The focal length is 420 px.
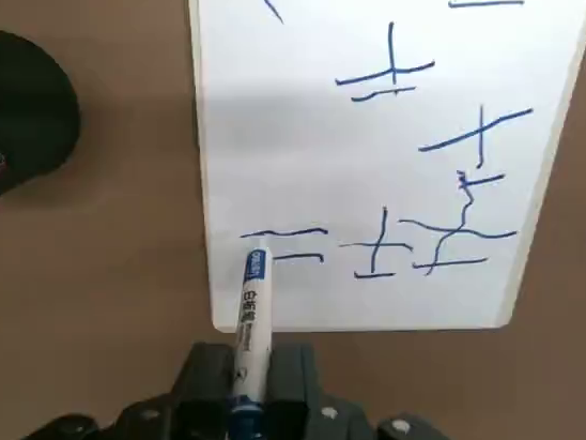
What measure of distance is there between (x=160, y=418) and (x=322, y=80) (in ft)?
0.648

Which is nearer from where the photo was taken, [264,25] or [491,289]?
[264,25]

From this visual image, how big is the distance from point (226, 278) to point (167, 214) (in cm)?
5.9

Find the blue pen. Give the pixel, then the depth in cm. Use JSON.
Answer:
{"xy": [250, 328], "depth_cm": 14.9}

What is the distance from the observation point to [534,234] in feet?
0.934

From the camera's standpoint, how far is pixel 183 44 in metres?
0.230

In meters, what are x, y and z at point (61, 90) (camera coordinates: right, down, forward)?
(-0.128, -0.071, 0.225)

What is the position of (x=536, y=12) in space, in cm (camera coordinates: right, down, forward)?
(13.2, -11.3, 23.2)

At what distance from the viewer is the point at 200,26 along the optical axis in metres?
0.225

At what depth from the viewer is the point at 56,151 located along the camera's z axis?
8.96 inches

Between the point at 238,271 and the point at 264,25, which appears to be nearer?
the point at 264,25

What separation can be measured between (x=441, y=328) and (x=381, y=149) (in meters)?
0.147

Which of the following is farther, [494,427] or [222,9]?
[494,427]

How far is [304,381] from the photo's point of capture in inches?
4.62

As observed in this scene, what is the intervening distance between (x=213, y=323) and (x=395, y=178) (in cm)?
16.3

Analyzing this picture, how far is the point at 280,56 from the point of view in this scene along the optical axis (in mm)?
233

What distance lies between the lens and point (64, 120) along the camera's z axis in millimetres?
228

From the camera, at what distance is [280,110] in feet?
0.801
